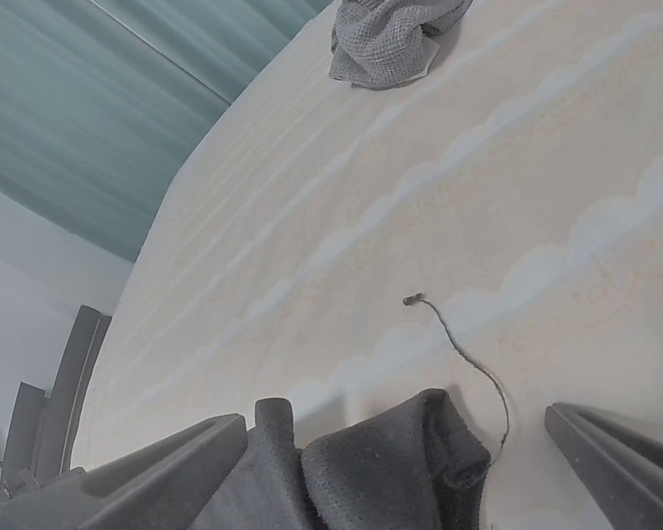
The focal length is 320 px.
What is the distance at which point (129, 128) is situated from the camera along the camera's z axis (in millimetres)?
1628

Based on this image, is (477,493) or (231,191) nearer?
(477,493)

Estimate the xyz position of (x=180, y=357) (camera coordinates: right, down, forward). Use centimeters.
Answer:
(-16.0, 9.6, 32.5)

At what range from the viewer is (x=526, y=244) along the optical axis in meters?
0.100

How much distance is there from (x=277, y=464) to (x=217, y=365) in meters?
0.147

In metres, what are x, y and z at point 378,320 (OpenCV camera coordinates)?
(0.020, 0.024, 0.138)

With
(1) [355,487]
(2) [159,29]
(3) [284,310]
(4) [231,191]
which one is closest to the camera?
(1) [355,487]

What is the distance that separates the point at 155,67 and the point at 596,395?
74.28 inches

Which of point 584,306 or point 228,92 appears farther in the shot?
point 228,92

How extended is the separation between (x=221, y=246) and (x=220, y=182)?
9.05 inches

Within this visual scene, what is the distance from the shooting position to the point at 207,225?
475 mm

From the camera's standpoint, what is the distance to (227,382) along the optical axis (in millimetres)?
219

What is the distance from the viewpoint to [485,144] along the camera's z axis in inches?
5.27

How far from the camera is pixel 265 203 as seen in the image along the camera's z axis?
12.43 inches

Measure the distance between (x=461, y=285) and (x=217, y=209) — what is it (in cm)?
42.8

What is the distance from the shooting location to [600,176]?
0.087m

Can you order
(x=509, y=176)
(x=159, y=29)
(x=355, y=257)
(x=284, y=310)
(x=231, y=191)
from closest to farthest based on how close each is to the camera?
(x=509, y=176) → (x=355, y=257) → (x=284, y=310) → (x=231, y=191) → (x=159, y=29)

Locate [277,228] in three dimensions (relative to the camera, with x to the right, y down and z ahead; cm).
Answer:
(-4.3, -2.9, 26.2)

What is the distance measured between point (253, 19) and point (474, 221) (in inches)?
60.66

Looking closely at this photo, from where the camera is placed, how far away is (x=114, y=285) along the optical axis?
7.702 feet

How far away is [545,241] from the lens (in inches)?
3.75

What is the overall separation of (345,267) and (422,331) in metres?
0.064

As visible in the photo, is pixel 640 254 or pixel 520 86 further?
pixel 520 86
